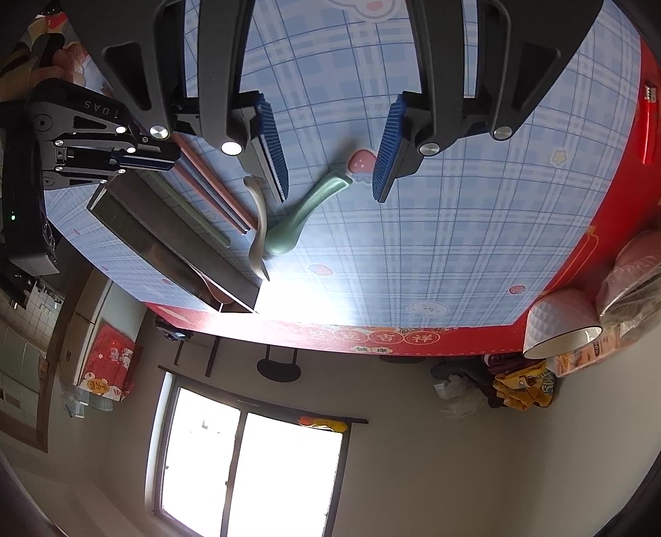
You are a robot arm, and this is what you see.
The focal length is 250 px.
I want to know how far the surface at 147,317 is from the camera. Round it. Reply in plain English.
The surface at 147,317 has a depth from the camera of 1.77 m.
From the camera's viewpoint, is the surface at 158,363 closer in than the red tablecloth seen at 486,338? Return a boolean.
False
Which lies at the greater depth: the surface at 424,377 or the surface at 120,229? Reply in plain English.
Between the surface at 120,229 and the surface at 424,377, the one that lies farther from the camera is the surface at 424,377.
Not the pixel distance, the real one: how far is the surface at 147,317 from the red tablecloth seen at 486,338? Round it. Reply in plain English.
The distance separating the surface at 147,317 and the red tablecloth seen at 486,338 is roughly 2.38 m.
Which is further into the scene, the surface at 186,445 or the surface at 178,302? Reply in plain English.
Between the surface at 186,445 and the surface at 178,302, the object deeper in the scene is the surface at 186,445.
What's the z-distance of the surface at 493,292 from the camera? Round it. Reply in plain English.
The surface at 493,292 sits 0.30 m from the camera.
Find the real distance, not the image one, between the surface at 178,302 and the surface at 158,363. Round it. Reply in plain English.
The distance separating the surface at 178,302 and the surface at 158,363 is roughly 1.54 m.
